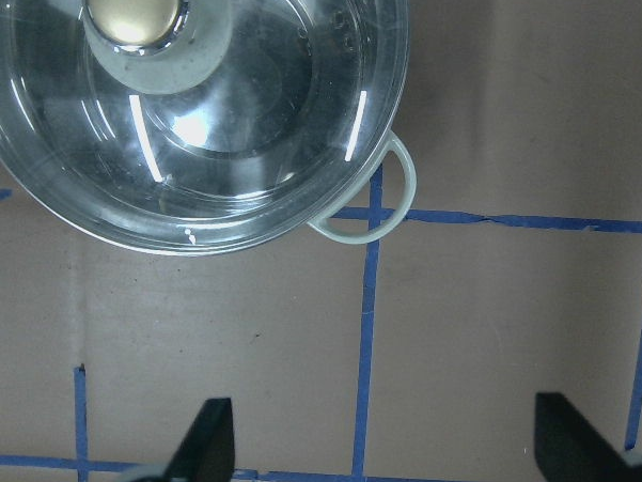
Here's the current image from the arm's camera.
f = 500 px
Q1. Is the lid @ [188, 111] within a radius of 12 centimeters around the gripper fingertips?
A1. No.

